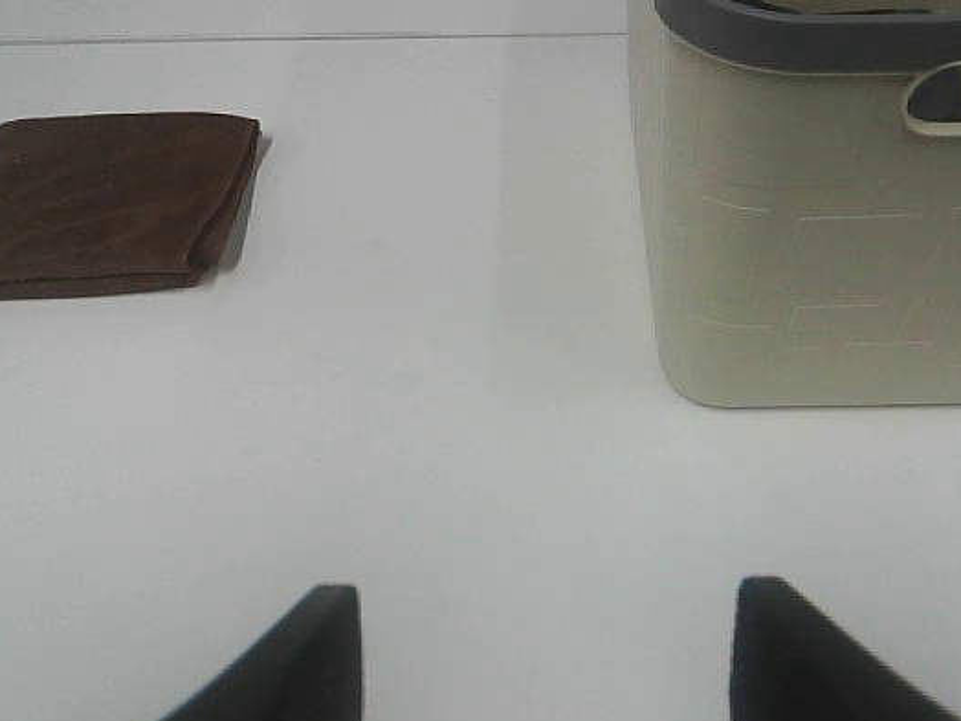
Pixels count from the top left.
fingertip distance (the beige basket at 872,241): 29.6 cm
